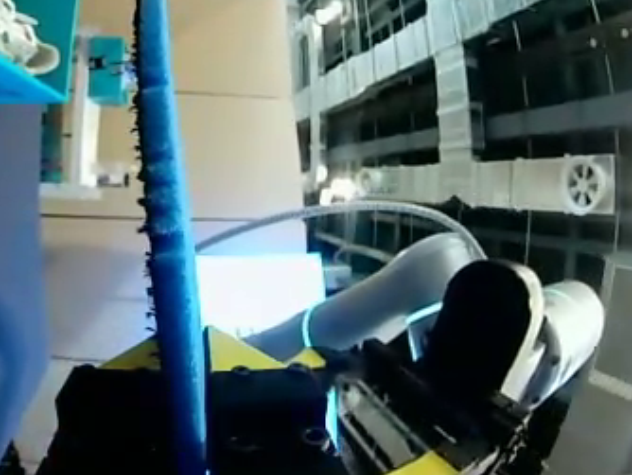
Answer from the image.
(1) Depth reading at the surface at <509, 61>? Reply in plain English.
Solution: About 4.12 m from the camera.
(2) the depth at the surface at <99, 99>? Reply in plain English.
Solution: 1.53 m, roughly.
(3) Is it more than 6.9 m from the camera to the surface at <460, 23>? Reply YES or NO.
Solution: NO
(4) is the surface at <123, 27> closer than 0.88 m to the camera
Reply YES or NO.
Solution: NO
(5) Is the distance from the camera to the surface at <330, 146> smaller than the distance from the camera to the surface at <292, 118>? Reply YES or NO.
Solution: NO
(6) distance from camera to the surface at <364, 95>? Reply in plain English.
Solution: About 6.24 m.
